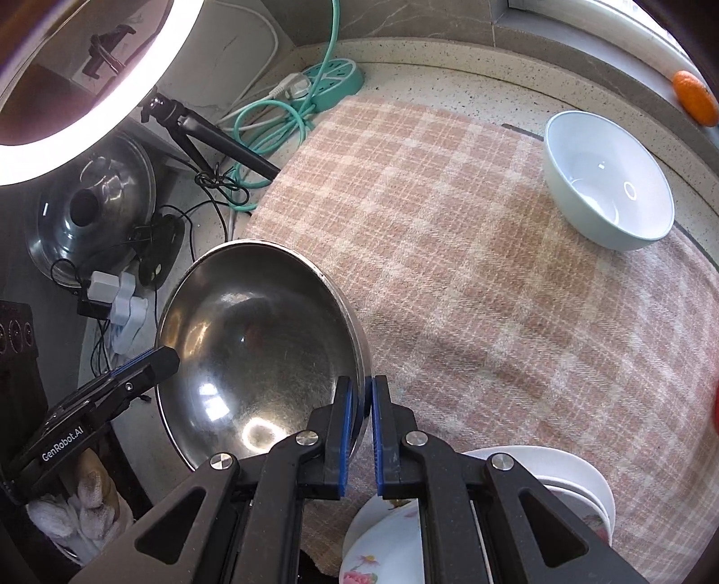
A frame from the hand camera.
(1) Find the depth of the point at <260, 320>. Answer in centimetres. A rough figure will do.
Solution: 16 cm.
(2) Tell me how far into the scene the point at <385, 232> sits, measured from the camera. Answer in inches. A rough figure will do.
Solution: 8 in.
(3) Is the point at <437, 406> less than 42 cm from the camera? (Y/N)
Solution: Y.
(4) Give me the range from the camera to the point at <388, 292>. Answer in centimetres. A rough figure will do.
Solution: 20 cm.
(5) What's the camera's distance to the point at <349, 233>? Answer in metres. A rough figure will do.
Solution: 0.22 m.
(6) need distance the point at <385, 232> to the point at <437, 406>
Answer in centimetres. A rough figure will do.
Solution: 13 cm.
